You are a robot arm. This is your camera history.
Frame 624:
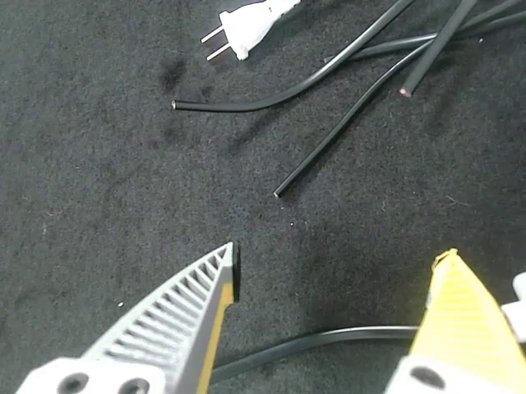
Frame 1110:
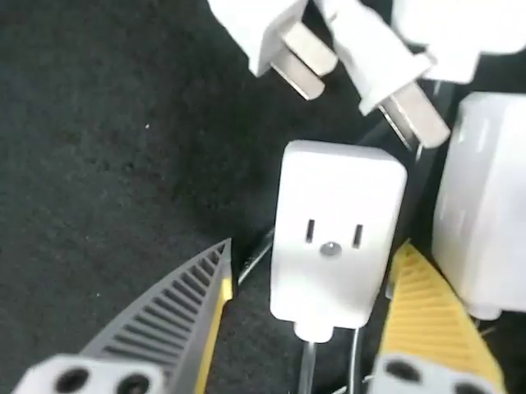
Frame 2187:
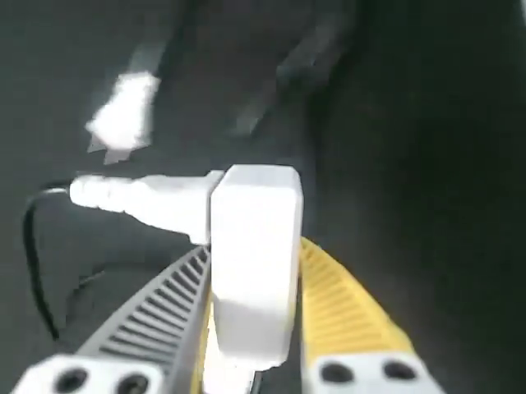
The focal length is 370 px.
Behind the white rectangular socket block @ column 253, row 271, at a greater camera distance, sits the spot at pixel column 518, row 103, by 4.6 cm.
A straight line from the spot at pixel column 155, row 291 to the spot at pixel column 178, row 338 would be 2.0 cm long.
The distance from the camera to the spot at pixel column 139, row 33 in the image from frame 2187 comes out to 24.3 cm.
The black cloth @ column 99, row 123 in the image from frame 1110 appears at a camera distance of 14.8 cm.
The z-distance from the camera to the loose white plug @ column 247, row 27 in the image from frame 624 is 23.3 cm.
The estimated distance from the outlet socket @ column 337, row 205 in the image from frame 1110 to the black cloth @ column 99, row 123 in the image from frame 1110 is 10.0 cm.
